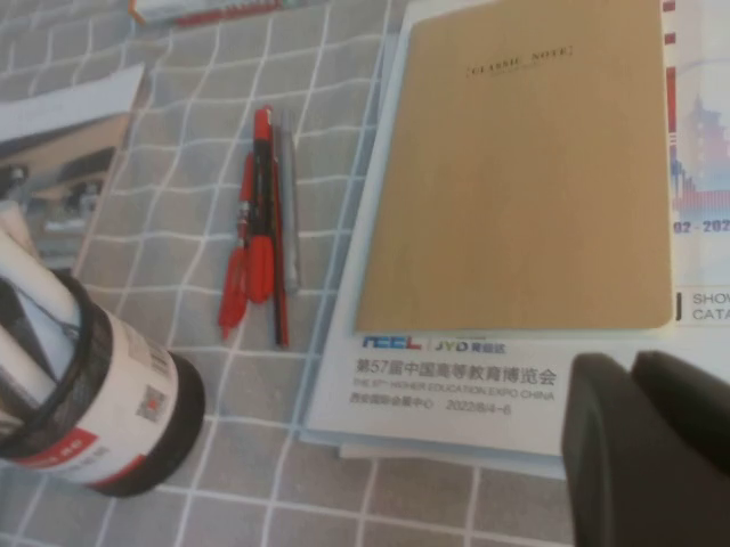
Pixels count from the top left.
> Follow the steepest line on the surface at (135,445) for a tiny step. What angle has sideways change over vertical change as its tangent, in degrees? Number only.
2
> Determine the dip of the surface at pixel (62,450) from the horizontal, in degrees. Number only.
89
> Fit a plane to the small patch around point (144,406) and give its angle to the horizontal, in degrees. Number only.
88
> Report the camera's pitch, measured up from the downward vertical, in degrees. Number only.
37
